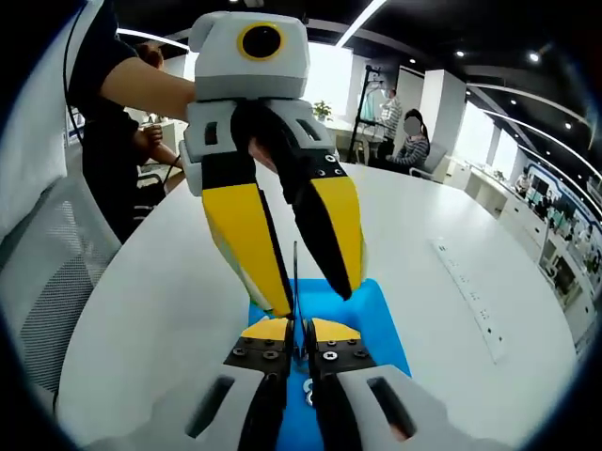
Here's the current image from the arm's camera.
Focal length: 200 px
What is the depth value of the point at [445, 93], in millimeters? 2384 mm
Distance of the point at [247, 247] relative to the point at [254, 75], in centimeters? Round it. 10 cm
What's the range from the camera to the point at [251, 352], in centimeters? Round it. 7 cm
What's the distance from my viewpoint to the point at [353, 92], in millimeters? 3291 mm
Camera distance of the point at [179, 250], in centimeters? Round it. 25 cm
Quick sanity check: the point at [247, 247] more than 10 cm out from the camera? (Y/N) N
